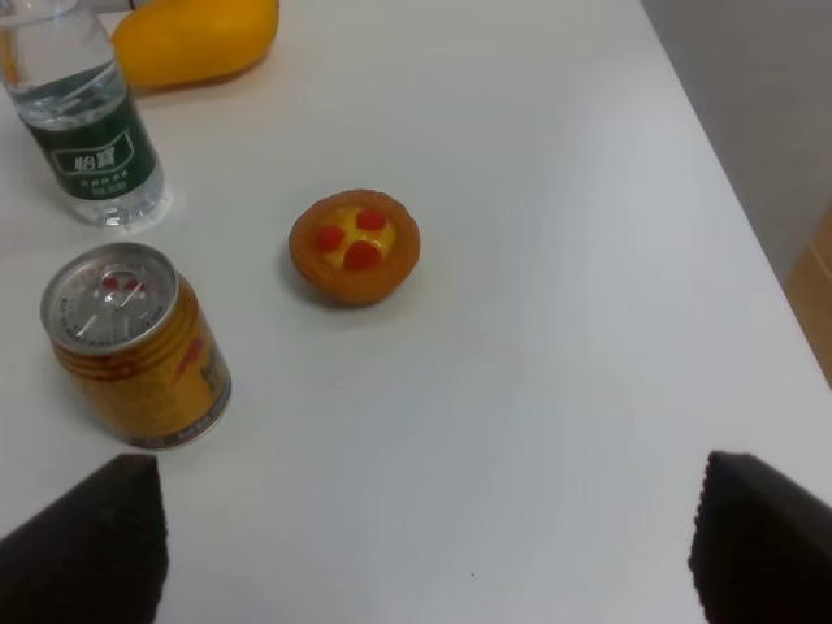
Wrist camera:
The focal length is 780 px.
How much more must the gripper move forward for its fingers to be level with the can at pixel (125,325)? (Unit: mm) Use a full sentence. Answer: For the fingertips to be even with the can at pixel (125,325), the arm must advance 214 mm.
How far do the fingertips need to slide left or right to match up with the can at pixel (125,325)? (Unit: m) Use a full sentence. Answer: The left/right displacement of the can at pixel (125,325) relative to the tool tip is 0.128 m to the left.
